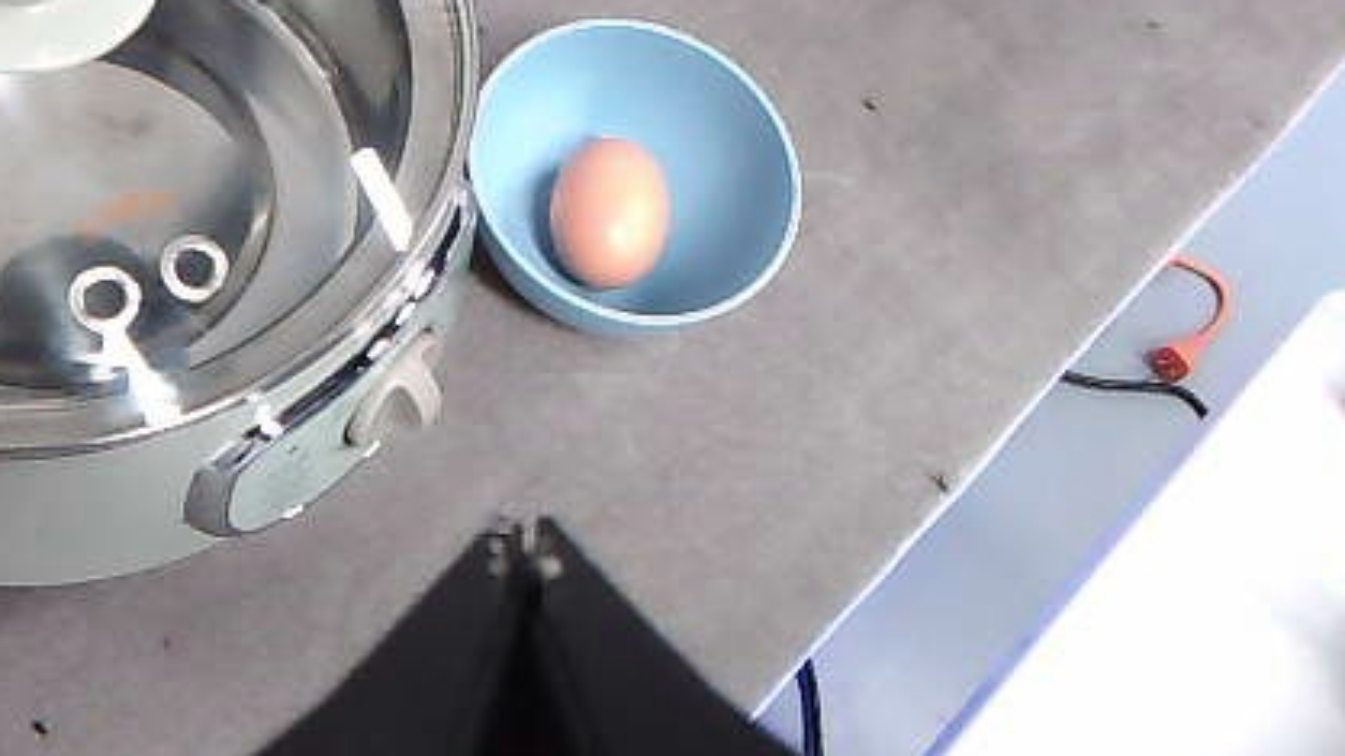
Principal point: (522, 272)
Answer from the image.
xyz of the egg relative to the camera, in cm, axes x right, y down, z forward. (3.1, -2.3, 51.8)
